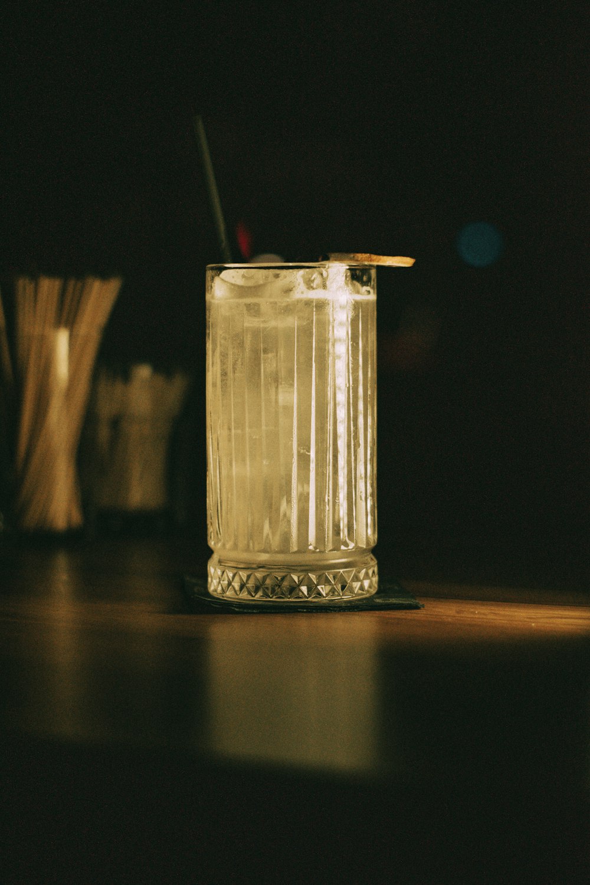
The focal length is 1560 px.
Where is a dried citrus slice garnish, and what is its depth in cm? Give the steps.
Position in the image: (372, 258)
Edge pixels: (328, 255), (413, 262)
Span in the image = √((413 − 328)² + (262 − 255)²) = 85 px
Real span ≈ 3.8 cm
Depth = focal length × real span / span in the image = 1560 × 3.8 / 85 = 69.7 cm
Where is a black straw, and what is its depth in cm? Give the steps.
Position in the image: (213, 189)
Edge pixels: (197, 117), (228, 262)
Span in the image = √((228 − 197)² + (262 − 117)²) = 148 px
Real span ≈ 6.9 cm
Depth = focal length × real span / span in the image = 1560 × 6.9 / 148 = 72.7 cm
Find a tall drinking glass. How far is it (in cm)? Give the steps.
Position in the image: (292, 431)
Edge pixels: (289, 266), (292, 601)
Span in the image = √((292 − 289)² + (601 − 266)²) = 335 px
Real span ≈ 15.0 cm
Depth = focal length × real span / span in the image = 1560 × 15.0 / 335 = 69.9 cm
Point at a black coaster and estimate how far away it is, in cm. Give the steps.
Position in the image: (232, 607)
Edge pixels: (189, 602), (423, 605)
Span in the image = √((423 − 189)² + (605 − 602)²) = 234 px
Real span ≈ 10.5 cm
Depth = focal length × real span / span in the image = 1560 × 10.5 / 234 = 70.0 cm
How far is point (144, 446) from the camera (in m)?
0.89
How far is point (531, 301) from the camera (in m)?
0.89
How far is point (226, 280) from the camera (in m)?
0.70
